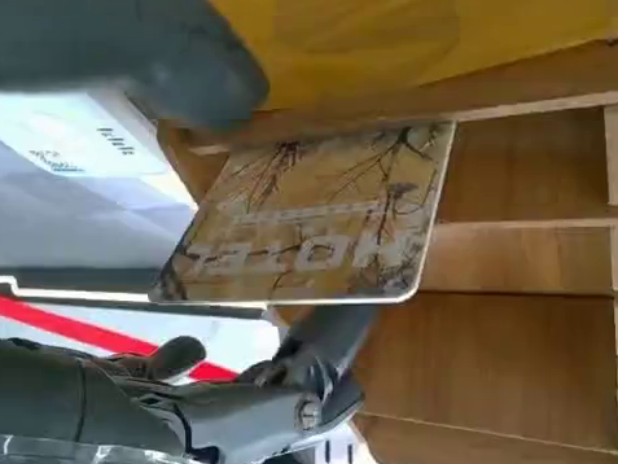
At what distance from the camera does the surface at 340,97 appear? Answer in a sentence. The surface at 340,97 lies at roughly 12.5 centimetres from the camera.
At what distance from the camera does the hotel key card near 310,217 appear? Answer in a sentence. The hotel key card near 310,217 lies at roughly 10.8 centimetres from the camera.
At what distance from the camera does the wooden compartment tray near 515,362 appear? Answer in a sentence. The wooden compartment tray near 515,362 lies at roughly 20.4 centimetres from the camera.
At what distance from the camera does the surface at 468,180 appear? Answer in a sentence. The surface at 468,180 lies at roughly 13.2 centimetres from the camera.
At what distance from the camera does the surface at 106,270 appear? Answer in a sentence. The surface at 106,270 lies at roughly 387.3 centimetres from the camera.
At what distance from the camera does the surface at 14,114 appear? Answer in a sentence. The surface at 14,114 lies at roughly 22.9 centimetres from the camera.
